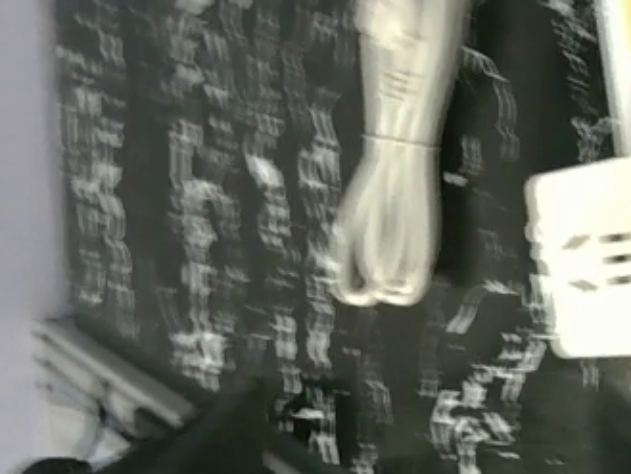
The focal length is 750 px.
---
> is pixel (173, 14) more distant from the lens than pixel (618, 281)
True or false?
true
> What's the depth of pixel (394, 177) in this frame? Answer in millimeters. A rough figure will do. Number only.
374
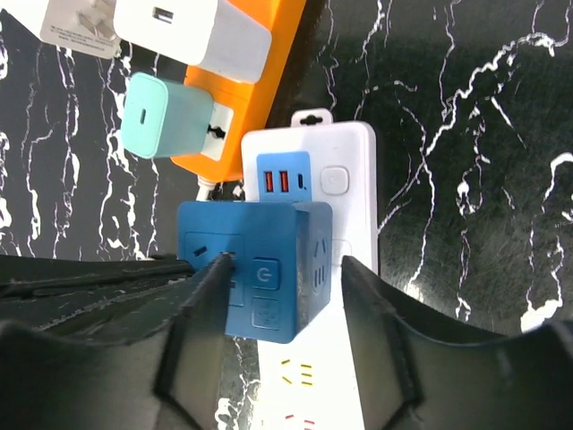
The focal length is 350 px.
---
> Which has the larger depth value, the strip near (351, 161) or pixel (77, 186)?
pixel (77, 186)
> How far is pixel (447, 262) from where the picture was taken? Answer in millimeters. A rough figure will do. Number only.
211
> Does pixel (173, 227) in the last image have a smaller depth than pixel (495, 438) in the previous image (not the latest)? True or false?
true
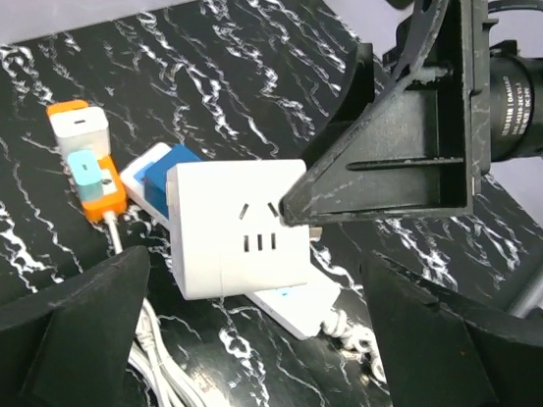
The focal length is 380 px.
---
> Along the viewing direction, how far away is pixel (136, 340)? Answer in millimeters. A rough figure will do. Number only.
397
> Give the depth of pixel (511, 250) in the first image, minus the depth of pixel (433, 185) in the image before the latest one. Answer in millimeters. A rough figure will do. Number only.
147
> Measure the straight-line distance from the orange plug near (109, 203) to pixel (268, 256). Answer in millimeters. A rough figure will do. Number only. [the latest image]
334
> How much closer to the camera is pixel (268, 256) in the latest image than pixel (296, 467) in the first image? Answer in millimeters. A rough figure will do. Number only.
353
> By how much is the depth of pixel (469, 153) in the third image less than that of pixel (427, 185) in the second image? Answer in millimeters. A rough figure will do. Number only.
39
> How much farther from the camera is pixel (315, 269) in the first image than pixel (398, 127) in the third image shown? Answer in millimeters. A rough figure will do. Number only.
299
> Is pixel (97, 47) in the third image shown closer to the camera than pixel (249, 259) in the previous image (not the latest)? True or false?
false
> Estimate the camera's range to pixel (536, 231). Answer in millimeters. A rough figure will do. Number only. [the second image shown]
190
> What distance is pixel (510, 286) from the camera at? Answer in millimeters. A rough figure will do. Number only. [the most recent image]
607
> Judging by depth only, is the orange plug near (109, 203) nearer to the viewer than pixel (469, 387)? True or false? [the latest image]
false
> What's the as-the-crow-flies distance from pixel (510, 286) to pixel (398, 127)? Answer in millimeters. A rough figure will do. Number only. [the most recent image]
565
